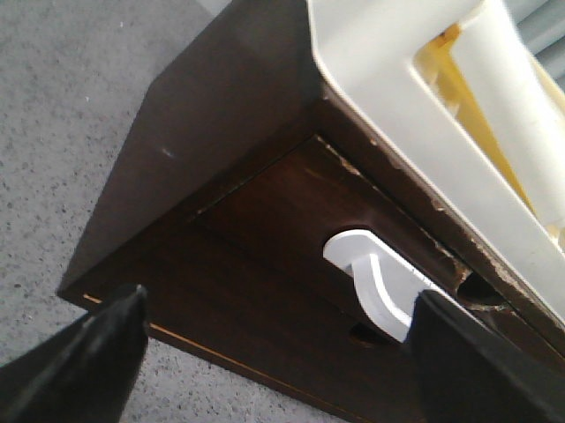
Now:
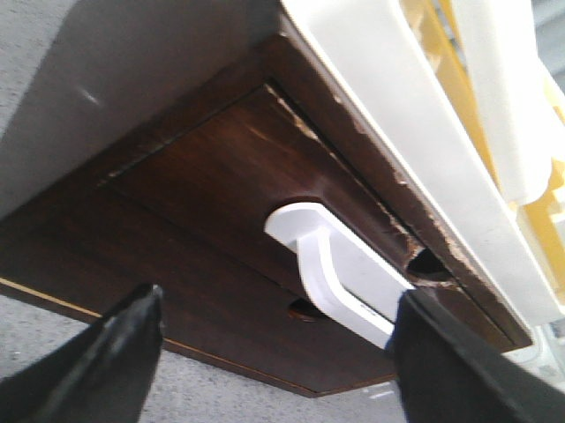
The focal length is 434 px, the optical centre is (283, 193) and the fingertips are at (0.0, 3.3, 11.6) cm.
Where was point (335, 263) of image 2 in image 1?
[387, 284]
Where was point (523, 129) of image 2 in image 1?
[544, 157]
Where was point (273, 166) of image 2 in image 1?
[326, 200]
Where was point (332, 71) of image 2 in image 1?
[367, 121]
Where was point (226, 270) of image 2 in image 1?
[291, 295]
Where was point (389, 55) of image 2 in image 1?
[412, 106]
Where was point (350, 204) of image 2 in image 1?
[395, 231]
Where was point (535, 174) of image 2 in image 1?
out of view
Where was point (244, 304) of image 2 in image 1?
[309, 328]
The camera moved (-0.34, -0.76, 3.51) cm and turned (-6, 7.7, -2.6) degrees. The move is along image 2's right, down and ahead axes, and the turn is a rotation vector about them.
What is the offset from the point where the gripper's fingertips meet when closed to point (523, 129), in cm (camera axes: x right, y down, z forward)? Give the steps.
In image 1: (544, 157)
Lens distortion: small
With the camera's turn undone = (544, 157) rotated by (6, -7.7, 2.6) degrees = (475, 125)
Disparity in x = 475 - 523 = -48 px
Pixels from centre = 475 - 283 = 192 px
Depth = (focal length * move right - pixels from centre * move ahead) / disparity = (434 * (-0.34) - 192 * 3.51) / (-48) = (-147.56 - 673.92) / (-48) = -821.48 / (-48) = 17.1 cm
Right of the camera = (x - centre x) * depth / focal length = (523 - 283) * 17.1 / 434 = 9.5 cm
Down from the camera = (y - centre y) * depth / focal length = (129 - 193) * 17.1 / 434 = -2.5 cm
Offset = (right, down, depth) - fingertips = (9.5, -2.5, 17.1) - (0.0, 3.3, 11.6) = (9.5, -5.8, 5.5) cm
If I closed now, would that point be between the fingertips? no
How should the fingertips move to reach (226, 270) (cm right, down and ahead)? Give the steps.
In image 1: (291, 295)
Lens distortion: small
With the camera's turn undone = (291, 295) rotated by (6, -7.7, 2.6) degrees = (229, 247)
Disparity in y = 247 - 270 = -23 px
Pixels from centre = 247 - 193 = 54 px
Depth = (focal length * move down - pixels from centre * move ahead) / disparity = (434 * (-0.76) - 54 * 3.51) / (-23) = (-329.84 - 189.54) / (-23) = -519.38 / (-23) = 22.6 cm
Right of the camera = (x - centre x) * depth / focal length = (226 - 283) * 22.6 / 434 = -3.0 cm
Down from the camera = (y - centre y) * depth / focal length = (270 - 193) * 22.6 / 434 = 4.0 cm
Offset = (right, down, depth) - fingertips = (-3.0, 4.0, 22.6) - (0.0, 3.3, 11.6) = (-3.0, 0.7, 11.0) cm
If I closed now, would that point be between the fingertips? no
